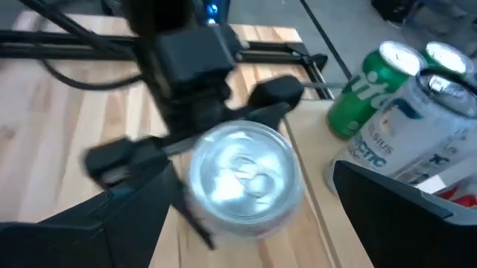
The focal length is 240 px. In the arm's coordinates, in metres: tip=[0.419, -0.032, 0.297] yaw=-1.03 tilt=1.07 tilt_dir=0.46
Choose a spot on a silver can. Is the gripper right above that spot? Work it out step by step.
Silver can: at (246, 186)
Going straight down, the gripper lands at: (253, 189)
Gap right in the image ≈ -0.003 m
Gap up in the image ≈ 0.002 m
Image right, in the arm's axes = (cos(yaw), sin(yaw)) = (cos(-1.03), sin(-1.03)) = (0.515, -0.857)
Image up, in the arm's axes = (-sin(yaw), cos(yaw)) = (0.857, 0.515)
Move = gap right × image right + gap up × image up = -0.003 × (0.515, -0.857) + 0.002 × (0.857, 0.515) = (0.000, 0.004) m
Target = tip + move = (0.419, -0.032) + (0.000, 0.004) = (0.419, -0.028) m
Distance to move = √(0.000² + 0.004²) = 0.004 m
Lined up (within 0.02 m)? 0.004 < 0.02, so yes
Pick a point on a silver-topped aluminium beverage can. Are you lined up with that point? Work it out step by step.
Silver-topped aluminium beverage can: at (429, 111)
Going straight down, the gripper lands at: (253, 189)
Gap right in the image ≈ 0.128 m
Gap up in the image ≈ 0.064 m
Image right, in the arm's axes = (cos(yaw), sin(yaw)) = (cos(-1.03), sin(-1.03)) = (0.515, -0.857)
Image up, in the arm's axes = (-sin(yaw), cos(yaw)) = (0.857, 0.515)
Move = gap right × image right + gap up × image up = 0.128 × (0.515, -0.857) + 0.064 × (0.857, 0.515) = (0.121, -0.077) m
Target = tip + move = (0.419, -0.032) + (0.121, -0.077) = (0.540, -0.109) m
Distance to move = √(0.121² + (-0.077)²) = 0.143 m
Lined up (within 0.02 m)? 0.143 ≥ 0.02, so no
